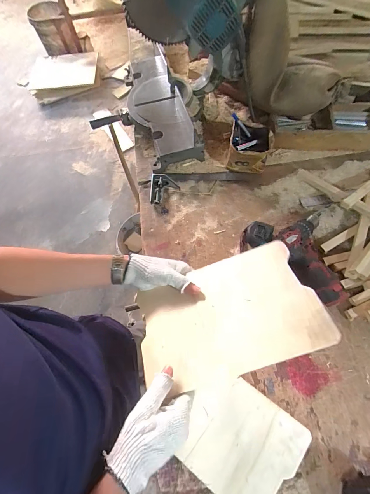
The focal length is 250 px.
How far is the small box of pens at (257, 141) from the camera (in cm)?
72.3
